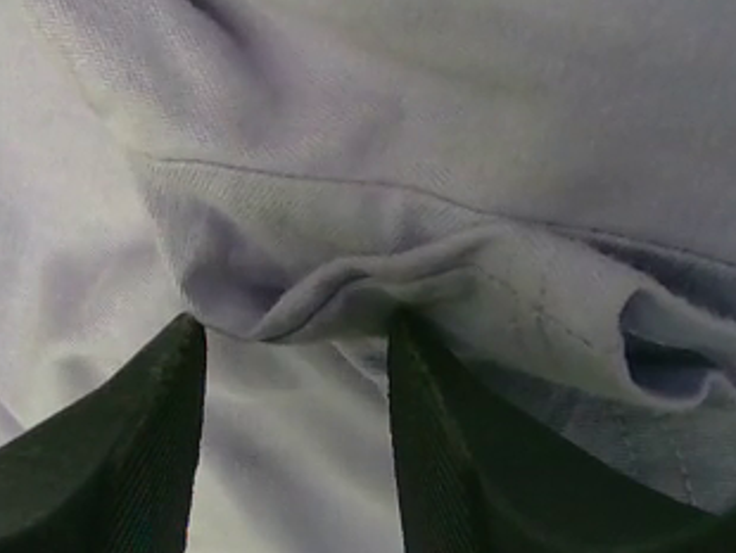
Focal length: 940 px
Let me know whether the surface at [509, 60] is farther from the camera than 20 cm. no
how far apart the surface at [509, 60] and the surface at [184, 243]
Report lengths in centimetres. That's roughly 6.6 cm.
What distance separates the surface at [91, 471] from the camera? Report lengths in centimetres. Roughly 8.2 cm from the viewpoint.
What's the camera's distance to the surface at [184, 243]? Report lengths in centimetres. The camera is 15.6 cm from the surface at [184, 243].
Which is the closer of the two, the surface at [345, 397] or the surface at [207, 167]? The closer one is the surface at [207, 167].
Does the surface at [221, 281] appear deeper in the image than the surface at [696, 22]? yes
